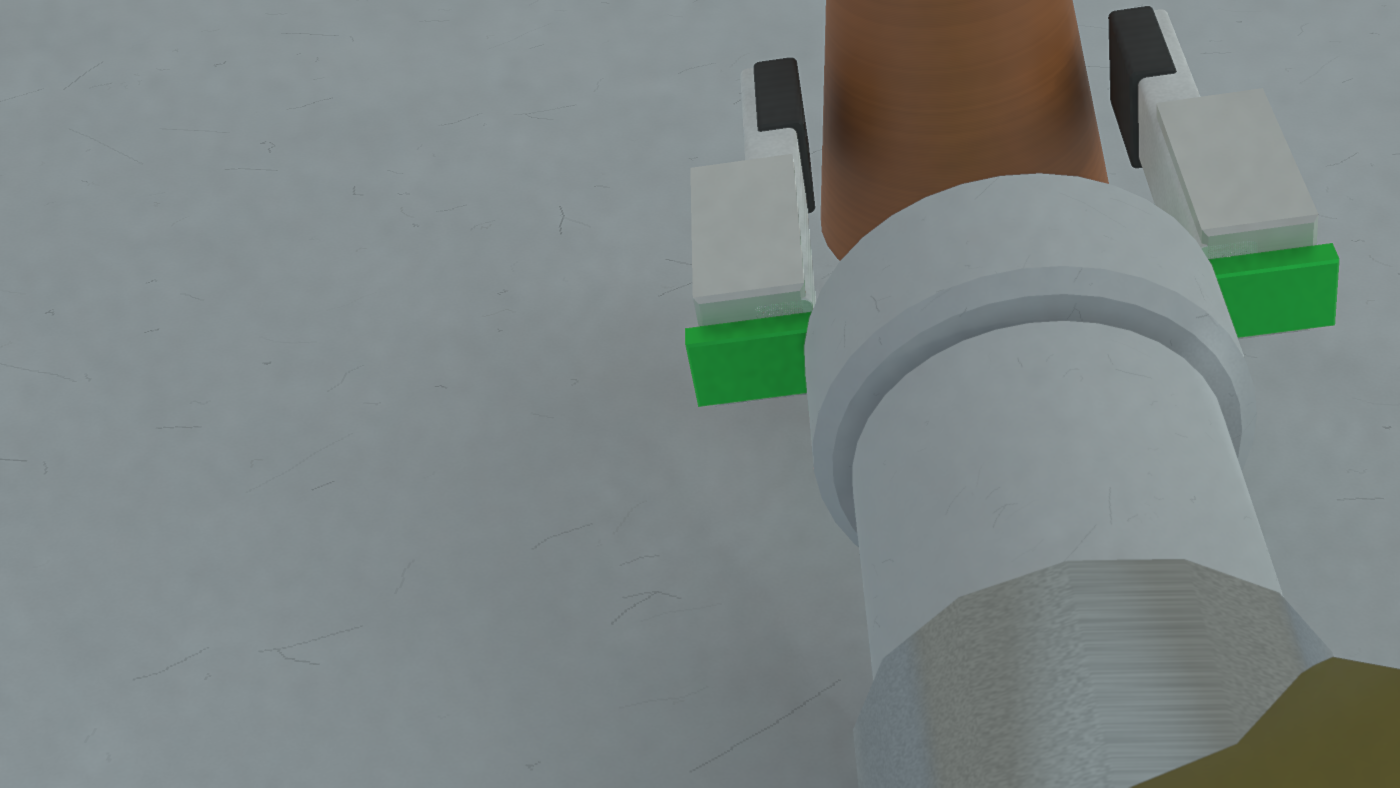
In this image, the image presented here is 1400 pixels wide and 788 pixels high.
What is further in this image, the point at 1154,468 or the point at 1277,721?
the point at 1154,468

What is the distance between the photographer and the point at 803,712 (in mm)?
387

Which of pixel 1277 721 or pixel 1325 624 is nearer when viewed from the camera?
pixel 1277 721

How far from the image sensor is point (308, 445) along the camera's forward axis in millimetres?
470

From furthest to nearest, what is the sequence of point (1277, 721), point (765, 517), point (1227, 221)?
point (765, 517) → point (1227, 221) → point (1277, 721)

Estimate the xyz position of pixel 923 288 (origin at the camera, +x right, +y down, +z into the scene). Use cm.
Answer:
(3.7, -1.8, 32.8)

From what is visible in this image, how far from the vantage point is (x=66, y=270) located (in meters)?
0.547

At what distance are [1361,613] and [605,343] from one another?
0.659 ft

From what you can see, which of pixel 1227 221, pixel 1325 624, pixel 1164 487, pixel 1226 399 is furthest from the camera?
pixel 1325 624

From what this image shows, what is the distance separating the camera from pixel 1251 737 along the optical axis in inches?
9.84

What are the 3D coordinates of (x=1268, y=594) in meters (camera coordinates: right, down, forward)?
(0.081, 0.028, 0.278)

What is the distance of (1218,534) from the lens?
11.40 inches

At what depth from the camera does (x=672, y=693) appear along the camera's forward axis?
39.2cm

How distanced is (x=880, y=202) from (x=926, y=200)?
0.094 m

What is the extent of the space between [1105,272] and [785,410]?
0.170 metres

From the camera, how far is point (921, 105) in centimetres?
41.9

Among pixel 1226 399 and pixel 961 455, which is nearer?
pixel 961 455

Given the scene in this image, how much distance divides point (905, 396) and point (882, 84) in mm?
117

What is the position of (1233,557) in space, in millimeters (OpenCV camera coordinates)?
(78, 24, 288)

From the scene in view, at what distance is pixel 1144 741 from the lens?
0.250 m

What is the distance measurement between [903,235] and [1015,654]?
9.8 centimetres

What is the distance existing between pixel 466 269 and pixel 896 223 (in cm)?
22.7

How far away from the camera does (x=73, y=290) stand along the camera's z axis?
1.761 ft
